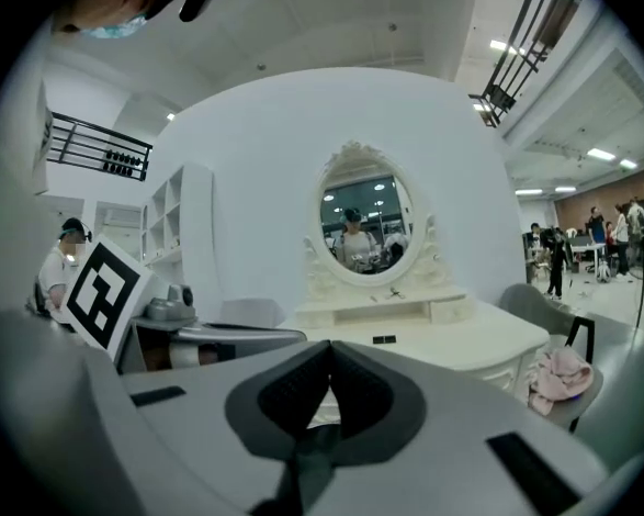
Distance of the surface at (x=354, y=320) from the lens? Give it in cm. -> About 70.3 centimetres.
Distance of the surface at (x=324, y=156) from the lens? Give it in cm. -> About 81.8 centimetres.
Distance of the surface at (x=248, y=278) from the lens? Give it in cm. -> About 100.1 centimetres.
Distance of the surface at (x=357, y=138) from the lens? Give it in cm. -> About 75.6 centimetres.
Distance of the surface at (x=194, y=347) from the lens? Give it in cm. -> About 8.8 centimetres.
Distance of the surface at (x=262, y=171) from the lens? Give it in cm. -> About 95.7 centimetres.
